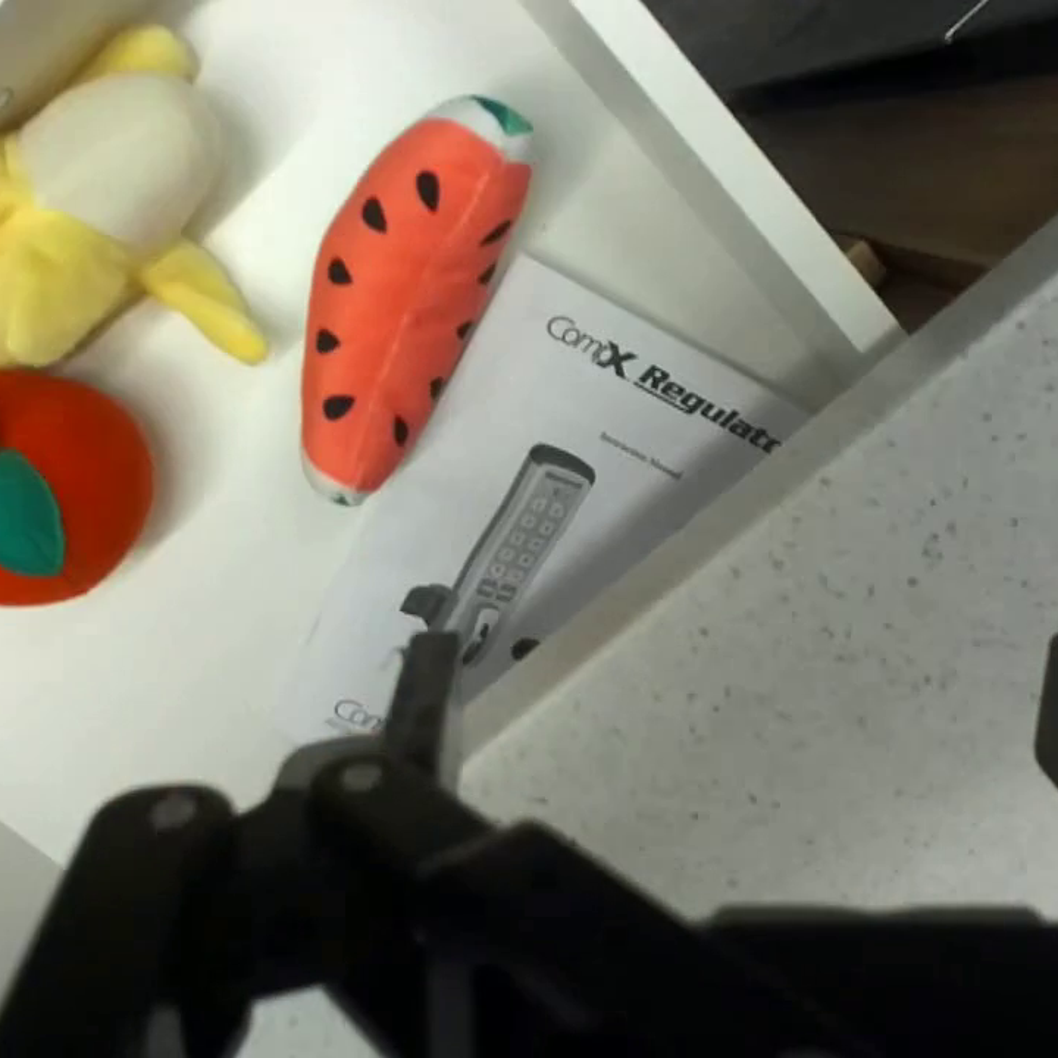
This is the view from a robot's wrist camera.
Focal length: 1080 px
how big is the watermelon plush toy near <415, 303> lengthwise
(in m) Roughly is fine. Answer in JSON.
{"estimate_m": 0.13}
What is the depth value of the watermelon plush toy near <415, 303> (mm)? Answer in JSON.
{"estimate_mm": 330}
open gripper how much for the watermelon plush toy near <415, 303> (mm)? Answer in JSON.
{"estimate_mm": 54}
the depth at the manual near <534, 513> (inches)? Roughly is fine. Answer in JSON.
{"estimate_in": 16}
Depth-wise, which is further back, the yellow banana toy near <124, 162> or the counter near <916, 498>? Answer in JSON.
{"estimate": "yellow banana toy"}
